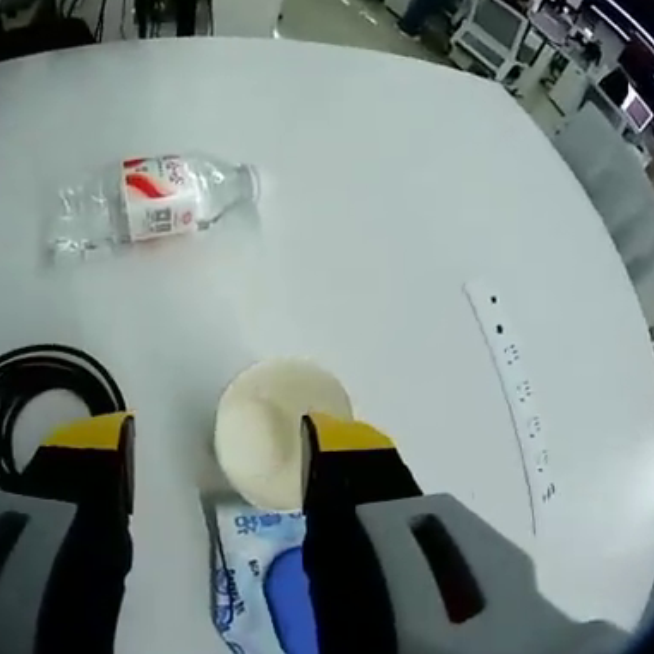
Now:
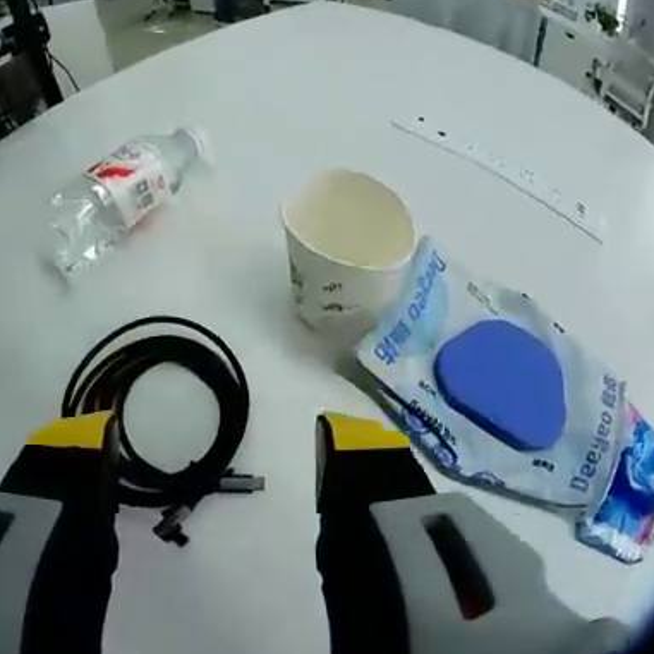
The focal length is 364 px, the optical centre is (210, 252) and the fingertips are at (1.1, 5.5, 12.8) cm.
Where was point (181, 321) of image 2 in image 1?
[103, 372]
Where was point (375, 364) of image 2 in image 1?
[227, 529]
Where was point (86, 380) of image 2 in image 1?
out of view
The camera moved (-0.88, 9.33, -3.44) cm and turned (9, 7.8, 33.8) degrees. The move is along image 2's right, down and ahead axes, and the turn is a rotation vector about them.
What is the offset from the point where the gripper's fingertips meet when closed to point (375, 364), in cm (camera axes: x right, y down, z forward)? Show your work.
Same point in image 1: (227, 529)
Lens distortion: too large to triangulate
Depth ≈ 18.2 cm
Right of the camera ≈ 9.3 cm
Down from the camera ≈ 6.3 cm
Offset = (right, down, depth) - fingertips = (9.3, 6.3, 18.2) - (1.1, 5.5, 12.8) = (8.2, 0.8, 5.4) cm
Between the fingers? no
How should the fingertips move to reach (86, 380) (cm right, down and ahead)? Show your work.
Same point in image 1: out of view, so can't triangulate
Depth ≈ 20.8 cm
Right of the camera ≈ -7.7 cm
Down from the camera ≈ 8.0 cm
Offset = (right, down, depth) - fingertips = (-7.7, 8.0, 20.8) - (1.1, 5.5, 12.8) = (-8.8, 2.5, 8.0) cm
Between the fingers? no
